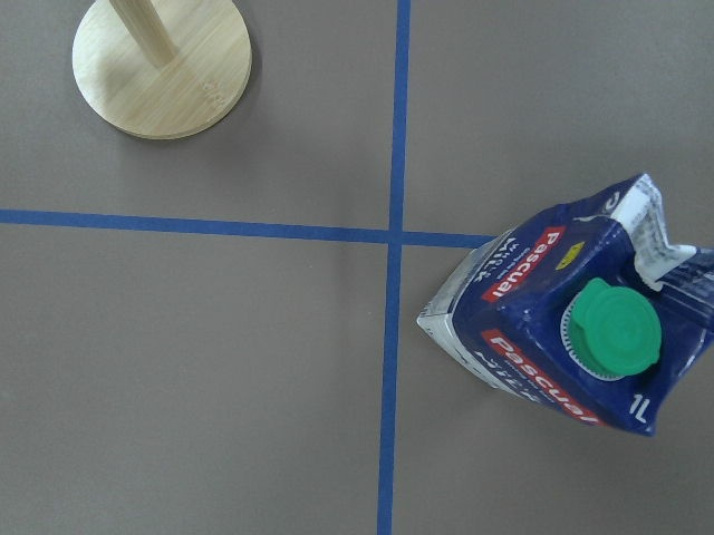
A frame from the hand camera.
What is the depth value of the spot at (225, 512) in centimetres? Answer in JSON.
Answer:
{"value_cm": 34.8}
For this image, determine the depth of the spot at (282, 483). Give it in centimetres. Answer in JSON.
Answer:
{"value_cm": 35.2}
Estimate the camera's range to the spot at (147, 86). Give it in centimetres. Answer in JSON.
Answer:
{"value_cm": 36.8}
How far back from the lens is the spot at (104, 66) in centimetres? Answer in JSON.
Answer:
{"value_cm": 36.9}
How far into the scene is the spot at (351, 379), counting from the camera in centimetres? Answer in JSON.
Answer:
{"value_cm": 36.2}
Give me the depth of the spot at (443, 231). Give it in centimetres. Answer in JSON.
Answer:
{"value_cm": 37.7}
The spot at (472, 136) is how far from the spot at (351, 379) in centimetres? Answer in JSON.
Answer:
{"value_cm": 19.9}
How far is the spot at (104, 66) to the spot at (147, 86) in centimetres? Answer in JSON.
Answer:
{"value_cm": 3.5}
